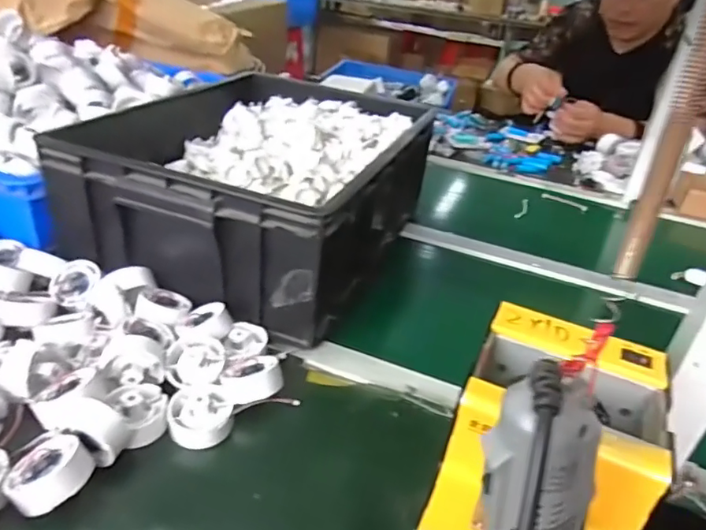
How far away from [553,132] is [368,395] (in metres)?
1.039

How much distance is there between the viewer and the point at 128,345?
51.5cm

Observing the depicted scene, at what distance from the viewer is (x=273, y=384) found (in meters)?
0.498

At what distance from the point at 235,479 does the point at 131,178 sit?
1.026ft

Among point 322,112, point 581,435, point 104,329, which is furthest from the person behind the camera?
point 322,112

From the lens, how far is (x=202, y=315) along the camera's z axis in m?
0.570

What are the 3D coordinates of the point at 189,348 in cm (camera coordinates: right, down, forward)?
(-15.6, 8.0, 52.0)

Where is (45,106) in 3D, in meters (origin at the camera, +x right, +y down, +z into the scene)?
(-0.415, -0.213, 0.733)

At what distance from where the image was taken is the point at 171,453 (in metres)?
0.460

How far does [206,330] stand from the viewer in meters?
0.556

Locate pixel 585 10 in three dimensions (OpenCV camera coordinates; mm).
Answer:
(626, -683, 1461)

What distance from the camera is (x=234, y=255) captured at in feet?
1.808

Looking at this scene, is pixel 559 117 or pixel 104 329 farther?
pixel 559 117

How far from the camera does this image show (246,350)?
55.2 cm

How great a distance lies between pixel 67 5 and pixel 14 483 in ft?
3.822

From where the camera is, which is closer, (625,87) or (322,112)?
(322,112)

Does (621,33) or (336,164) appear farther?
(621,33)

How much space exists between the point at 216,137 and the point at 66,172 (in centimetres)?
27.0

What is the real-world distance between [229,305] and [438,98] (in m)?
1.778

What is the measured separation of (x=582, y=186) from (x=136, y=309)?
884mm

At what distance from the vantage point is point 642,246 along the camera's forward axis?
179mm

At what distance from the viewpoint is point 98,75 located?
0.778m

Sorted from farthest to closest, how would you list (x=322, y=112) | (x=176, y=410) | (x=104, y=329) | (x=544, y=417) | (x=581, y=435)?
1. (x=322, y=112)
2. (x=104, y=329)
3. (x=176, y=410)
4. (x=581, y=435)
5. (x=544, y=417)
